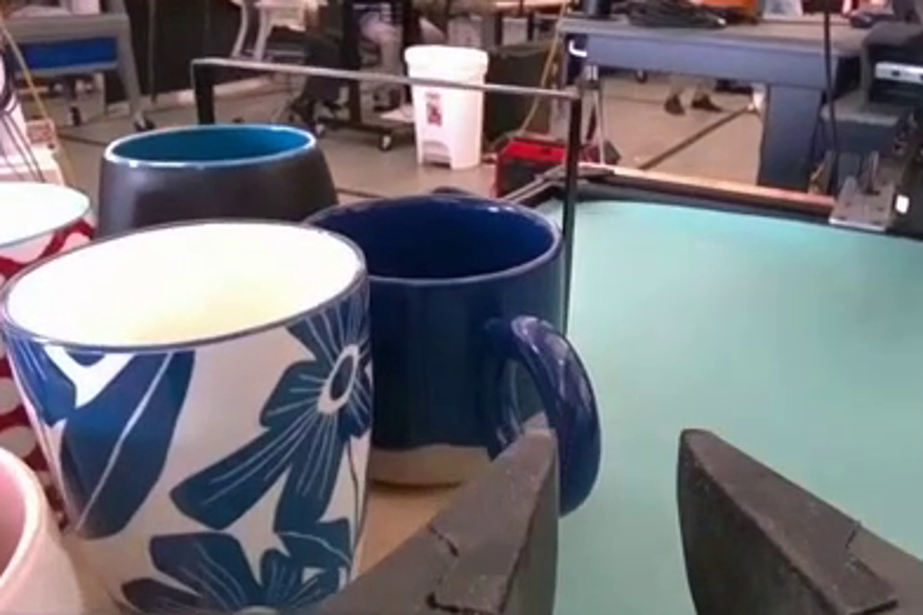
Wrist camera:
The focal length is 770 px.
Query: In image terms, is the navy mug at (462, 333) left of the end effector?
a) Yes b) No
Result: a
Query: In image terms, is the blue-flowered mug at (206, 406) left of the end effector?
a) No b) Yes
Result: b
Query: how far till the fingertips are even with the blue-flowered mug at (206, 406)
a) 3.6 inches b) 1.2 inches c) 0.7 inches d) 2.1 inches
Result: d
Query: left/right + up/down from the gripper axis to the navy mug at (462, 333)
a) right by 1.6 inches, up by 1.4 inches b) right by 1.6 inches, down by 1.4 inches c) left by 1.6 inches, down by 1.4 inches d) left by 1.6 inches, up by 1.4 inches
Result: c
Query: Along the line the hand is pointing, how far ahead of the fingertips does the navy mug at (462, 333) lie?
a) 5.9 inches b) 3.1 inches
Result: a
